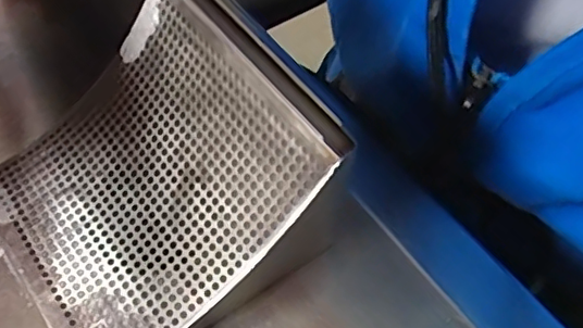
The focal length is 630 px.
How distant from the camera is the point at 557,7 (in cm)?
23.8

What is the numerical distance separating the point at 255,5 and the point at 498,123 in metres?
0.37

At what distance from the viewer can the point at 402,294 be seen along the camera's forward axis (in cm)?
21.6

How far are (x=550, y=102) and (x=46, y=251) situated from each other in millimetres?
181

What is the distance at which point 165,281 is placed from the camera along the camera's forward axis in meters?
0.20

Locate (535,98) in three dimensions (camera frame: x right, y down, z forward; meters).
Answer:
(0.084, -0.023, 0.228)

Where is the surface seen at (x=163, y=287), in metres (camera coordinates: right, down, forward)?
(-0.041, 0.040, 0.201)

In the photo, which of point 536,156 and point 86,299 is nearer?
point 86,299

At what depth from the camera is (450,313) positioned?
0.705 feet

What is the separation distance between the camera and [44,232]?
0.704 feet

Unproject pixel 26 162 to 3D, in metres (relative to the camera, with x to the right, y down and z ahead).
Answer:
(-0.099, -0.001, 0.229)

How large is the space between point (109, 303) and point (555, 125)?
16.7 cm

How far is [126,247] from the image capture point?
0.21 m

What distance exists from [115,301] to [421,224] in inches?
5.44

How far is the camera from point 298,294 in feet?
0.70

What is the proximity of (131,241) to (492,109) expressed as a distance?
143 mm

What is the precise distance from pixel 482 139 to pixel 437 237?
0.151 ft

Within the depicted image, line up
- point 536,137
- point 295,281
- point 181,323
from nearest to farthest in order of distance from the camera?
1. point 181,323
2. point 295,281
3. point 536,137

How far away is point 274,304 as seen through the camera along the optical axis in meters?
0.21

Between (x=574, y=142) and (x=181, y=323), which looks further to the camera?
(x=574, y=142)

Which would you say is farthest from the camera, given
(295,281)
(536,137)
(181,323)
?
(536,137)

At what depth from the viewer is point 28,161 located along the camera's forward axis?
22.9 cm

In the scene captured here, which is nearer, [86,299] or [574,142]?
[86,299]
